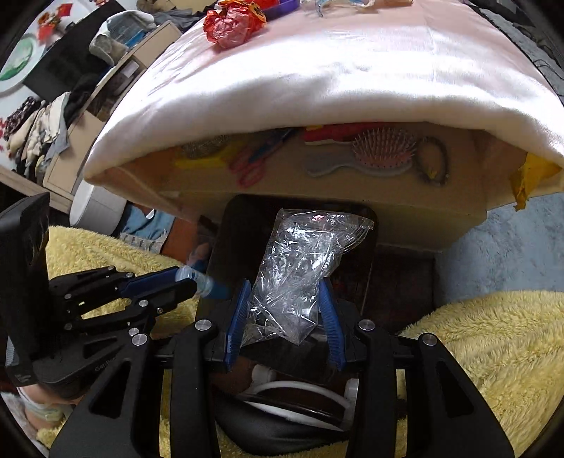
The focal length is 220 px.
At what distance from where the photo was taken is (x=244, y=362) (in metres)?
0.45

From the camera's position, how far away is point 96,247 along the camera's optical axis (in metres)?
0.24

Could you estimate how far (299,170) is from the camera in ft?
0.83

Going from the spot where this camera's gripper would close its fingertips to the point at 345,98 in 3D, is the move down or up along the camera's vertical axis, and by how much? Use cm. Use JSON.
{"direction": "up", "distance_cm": 9.6}

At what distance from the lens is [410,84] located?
0.209 feet

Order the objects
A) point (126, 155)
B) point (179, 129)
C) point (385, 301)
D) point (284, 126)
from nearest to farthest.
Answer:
1. point (284, 126)
2. point (179, 129)
3. point (126, 155)
4. point (385, 301)

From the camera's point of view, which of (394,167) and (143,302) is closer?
(143,302)

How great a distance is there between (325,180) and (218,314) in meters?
0.19

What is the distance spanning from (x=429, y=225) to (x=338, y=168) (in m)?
0.14

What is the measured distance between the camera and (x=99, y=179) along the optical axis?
24.4 cm

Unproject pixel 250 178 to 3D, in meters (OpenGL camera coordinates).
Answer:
(-0.041, 0.071, -0.280)

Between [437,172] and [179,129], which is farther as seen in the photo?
[437,172]

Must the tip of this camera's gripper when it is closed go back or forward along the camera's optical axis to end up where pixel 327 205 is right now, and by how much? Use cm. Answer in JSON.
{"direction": "forward", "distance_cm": 11.0}

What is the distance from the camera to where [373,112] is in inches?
3.10

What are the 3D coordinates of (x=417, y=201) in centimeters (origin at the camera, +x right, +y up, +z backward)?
(14.1, 3.2, -19.2)

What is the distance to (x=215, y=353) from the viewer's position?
0.214 ft

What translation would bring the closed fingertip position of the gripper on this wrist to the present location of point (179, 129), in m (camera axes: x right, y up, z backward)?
(-0.074, 0.110, -0.003)

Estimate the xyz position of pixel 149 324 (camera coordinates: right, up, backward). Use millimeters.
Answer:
(-82, -57, -108)

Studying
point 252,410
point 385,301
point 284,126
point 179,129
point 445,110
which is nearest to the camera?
point 445,110

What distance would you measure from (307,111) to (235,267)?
0.22 meters

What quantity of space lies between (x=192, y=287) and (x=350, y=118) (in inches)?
6.18

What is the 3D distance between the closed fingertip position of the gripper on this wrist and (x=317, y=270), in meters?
0.02

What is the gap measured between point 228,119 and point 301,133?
0.17 m

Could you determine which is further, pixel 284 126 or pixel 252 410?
pixel 252 410

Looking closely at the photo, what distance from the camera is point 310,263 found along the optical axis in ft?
0.43

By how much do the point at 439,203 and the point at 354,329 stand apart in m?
0.19

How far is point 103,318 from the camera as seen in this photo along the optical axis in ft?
0.30
